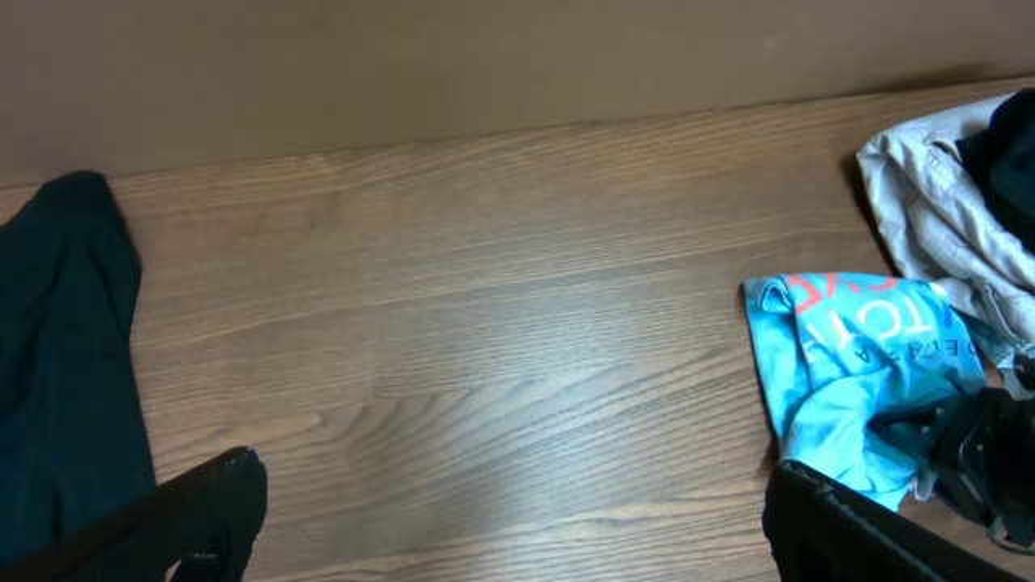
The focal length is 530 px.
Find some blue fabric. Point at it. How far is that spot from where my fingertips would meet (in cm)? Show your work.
Where the fingertips would meet: at (514, 478), depth ≈ 9.5 cm
Blue fabric: at (864, 348), depth ≈ 46.3 cm
Forward = object depth - fingertip depth = 46.3 - 9.5 = 36.8 cm
Right of the fingertips ≈ 30.7 cm
Down from the fingertips ≈ 1.6 cm
Distance = √(forward² + right² + down²) = √(36.8² + 30.7² + 1.6²) = 48.0 cm
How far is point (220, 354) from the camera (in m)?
0.460
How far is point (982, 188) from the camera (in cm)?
46.3
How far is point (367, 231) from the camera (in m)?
0.504
